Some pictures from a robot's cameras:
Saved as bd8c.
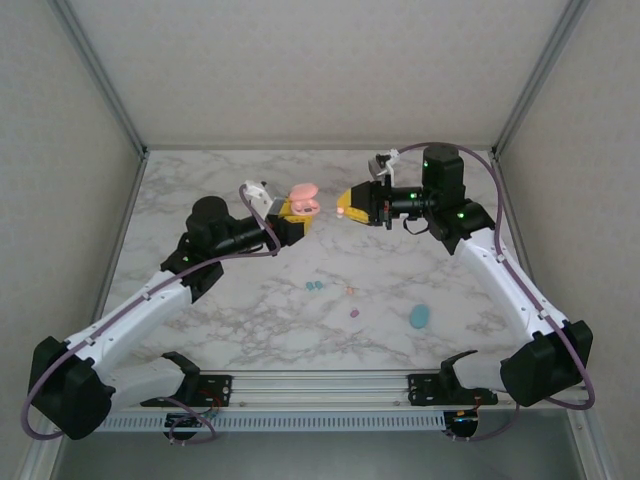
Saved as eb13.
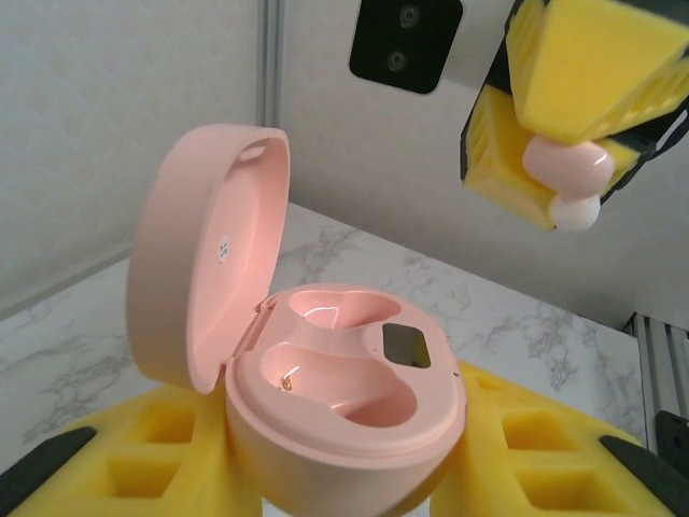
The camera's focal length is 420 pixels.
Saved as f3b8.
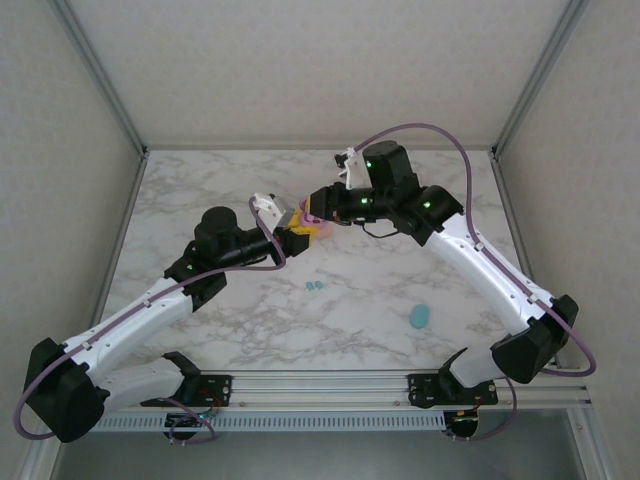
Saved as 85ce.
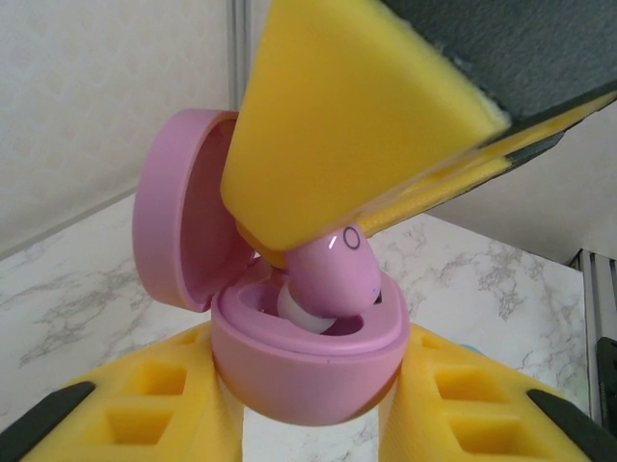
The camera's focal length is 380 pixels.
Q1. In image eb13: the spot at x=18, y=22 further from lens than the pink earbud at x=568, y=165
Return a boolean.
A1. True

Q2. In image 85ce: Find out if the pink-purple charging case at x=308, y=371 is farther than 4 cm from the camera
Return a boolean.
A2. True

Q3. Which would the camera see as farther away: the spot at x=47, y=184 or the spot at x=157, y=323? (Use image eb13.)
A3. Probably the spot at x=47, y=184.

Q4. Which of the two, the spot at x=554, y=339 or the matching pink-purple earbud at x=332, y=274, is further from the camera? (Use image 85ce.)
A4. The spot at x=554, y=339, it's more distant.

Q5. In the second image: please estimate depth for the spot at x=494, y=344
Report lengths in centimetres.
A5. Depth: 57.4 cm.

